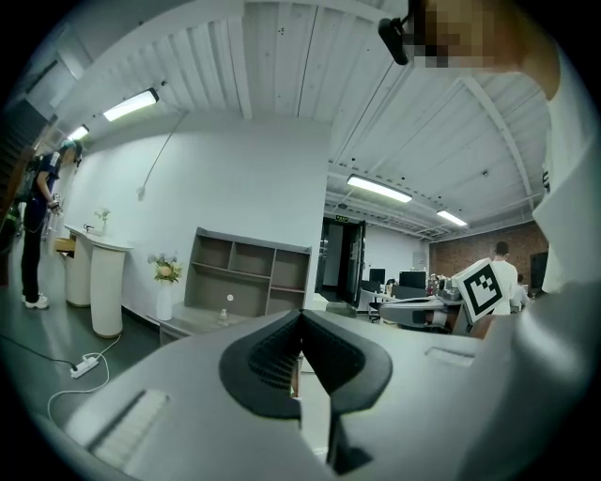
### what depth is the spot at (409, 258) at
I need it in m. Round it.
3.9

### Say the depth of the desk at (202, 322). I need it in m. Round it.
0.7

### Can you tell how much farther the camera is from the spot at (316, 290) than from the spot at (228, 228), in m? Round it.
2.6

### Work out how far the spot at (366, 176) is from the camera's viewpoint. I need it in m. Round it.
2.3

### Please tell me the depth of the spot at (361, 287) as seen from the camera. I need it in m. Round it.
3.4

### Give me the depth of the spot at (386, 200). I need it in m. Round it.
2.9

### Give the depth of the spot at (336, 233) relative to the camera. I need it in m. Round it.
4.1

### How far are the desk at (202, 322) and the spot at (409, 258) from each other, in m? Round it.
5.3

